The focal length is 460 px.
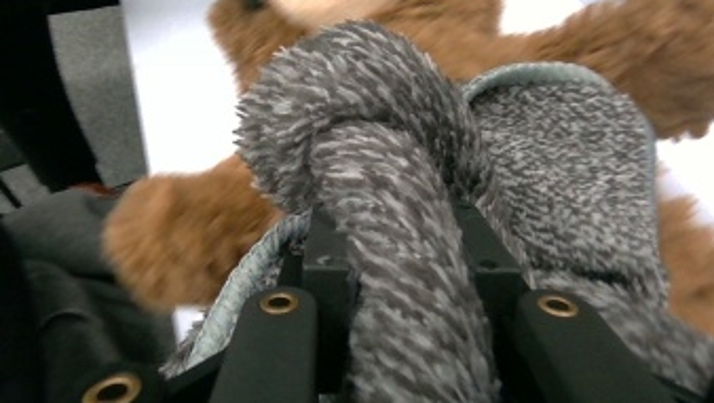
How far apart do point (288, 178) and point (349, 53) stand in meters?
0.03

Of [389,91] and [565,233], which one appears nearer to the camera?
[389,91]

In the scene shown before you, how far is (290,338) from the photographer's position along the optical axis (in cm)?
6.1

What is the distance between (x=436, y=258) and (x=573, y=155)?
0.08 m

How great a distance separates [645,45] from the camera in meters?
0.16

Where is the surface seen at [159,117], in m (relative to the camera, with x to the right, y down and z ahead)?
(-0.126, -0.054, 0.288)

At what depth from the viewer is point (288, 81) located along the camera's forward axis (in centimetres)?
9.3

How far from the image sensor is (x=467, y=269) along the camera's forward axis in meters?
0.08

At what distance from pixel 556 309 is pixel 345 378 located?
1.32 inches

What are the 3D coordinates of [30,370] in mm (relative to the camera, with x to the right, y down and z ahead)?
(-174, 90, 240)

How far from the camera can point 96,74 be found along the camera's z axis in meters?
1.33

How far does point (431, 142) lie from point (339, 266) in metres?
0.04

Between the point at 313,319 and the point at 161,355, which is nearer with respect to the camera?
the point at 313,319

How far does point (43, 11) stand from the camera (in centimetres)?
37.9

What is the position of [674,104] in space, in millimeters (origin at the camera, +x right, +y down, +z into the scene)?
(115, -35, 168)

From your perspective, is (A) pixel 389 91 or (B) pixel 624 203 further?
(B) pixel 624 203

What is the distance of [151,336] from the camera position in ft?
1.07

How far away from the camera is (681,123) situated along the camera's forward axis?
0.561ft

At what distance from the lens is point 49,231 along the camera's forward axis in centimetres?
33.5

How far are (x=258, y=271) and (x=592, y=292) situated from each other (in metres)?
0.07

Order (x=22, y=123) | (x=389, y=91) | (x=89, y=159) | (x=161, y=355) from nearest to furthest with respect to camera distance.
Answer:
1. (x=389, y=91)
2. (x=161, y=355)
3. (x=22, y=123)
4. (x=89, y=159)

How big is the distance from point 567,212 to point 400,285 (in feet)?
0.23

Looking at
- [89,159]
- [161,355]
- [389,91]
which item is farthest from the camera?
[89,159]
